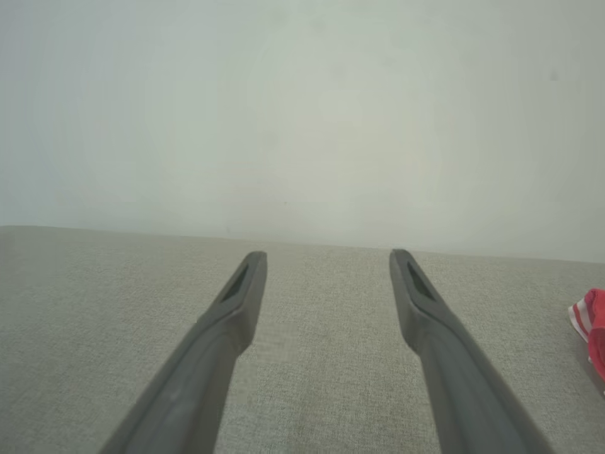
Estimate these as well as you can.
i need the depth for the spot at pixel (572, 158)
37.4 centimetres.
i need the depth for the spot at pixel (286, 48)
42.3 centimetres.
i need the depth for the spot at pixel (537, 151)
38.4 centimetres.
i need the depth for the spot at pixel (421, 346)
7.7 centimetres.
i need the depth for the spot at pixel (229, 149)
52.5 centimetres.
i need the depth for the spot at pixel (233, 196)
57.0 centimetres.
